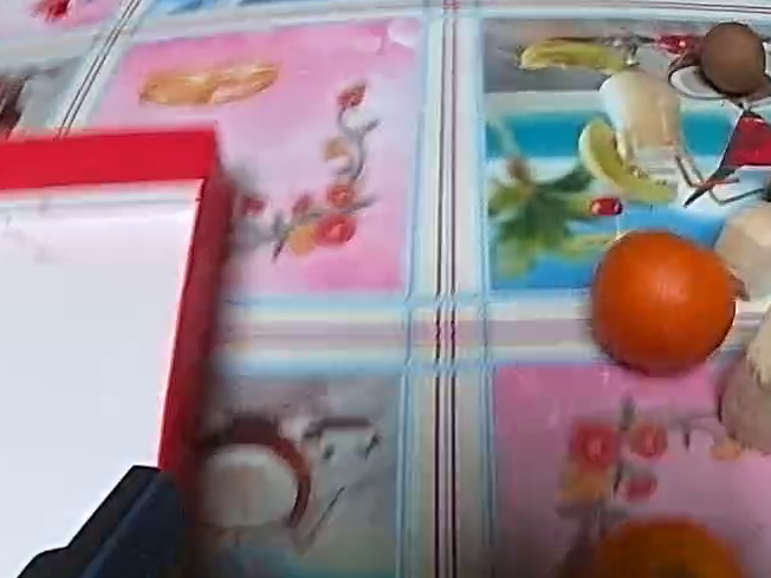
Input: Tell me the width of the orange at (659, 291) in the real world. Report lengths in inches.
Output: 1.3 inches
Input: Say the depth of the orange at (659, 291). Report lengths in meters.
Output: 0.153 meters
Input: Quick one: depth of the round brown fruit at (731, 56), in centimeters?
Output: 22.1 centimeters
